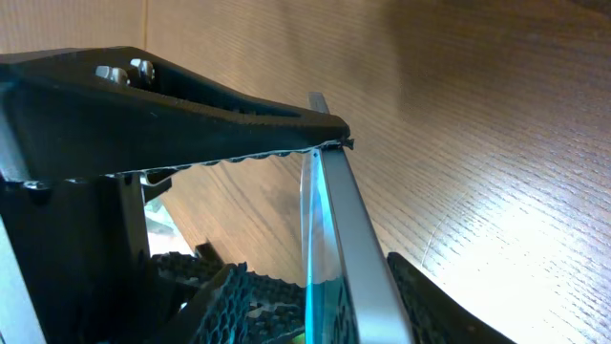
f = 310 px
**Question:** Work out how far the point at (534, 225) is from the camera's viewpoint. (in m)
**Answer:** roughly 0.167 m

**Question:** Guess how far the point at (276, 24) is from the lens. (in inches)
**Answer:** roughly 12.1 in

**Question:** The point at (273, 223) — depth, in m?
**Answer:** roughly 0.352 m

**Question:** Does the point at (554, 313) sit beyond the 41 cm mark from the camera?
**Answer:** no

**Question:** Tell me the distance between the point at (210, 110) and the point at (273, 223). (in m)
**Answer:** roughly 0.289 m

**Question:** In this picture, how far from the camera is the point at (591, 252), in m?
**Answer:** roughly 0.151 m

